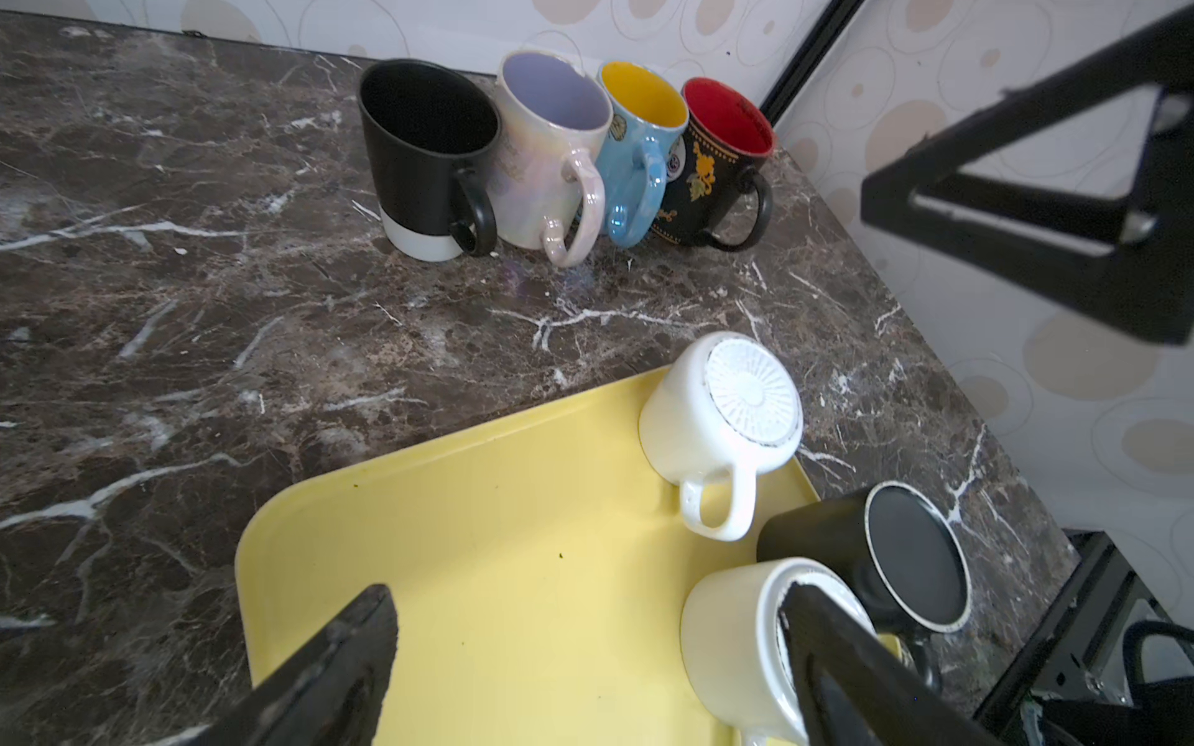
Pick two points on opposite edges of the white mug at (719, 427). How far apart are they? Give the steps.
Physical size: about 11.5 cm
Edges: (679, 496), (766, 349)
Size in the image = sqrt((766 - 679)^2 + (496 - 349)^2) = 171 px
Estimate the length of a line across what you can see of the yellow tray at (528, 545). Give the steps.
Physical size: about 32.2 cm
Edges: (236, 557), (754, 557)
Size in the image = 754 - 236 = 518 px
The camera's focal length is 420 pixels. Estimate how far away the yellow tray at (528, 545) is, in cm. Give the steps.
Distance from the camera = focal length * physical size / size in the image = 420 * 32.2 / 518 = 26.1 cm
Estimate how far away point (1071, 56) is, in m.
0.47
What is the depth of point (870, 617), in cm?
24.7
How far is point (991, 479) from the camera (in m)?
0.47
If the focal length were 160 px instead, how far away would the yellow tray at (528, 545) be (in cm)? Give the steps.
Distance from the camera = focal length * physical size / size in the image = 160 * 32.2 / 518 = 9.9 cm
